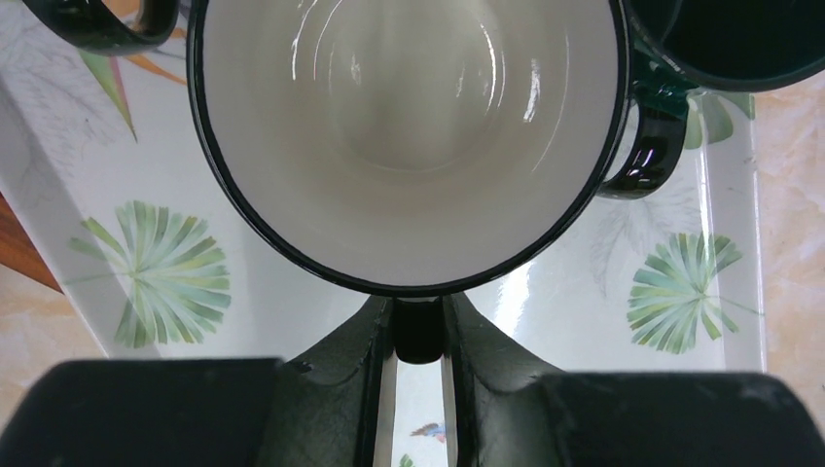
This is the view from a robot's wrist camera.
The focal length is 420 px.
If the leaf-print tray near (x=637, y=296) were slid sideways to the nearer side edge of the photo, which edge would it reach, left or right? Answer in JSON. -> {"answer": "right"}
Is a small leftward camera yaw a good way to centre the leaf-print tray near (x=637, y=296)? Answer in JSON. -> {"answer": "no"}
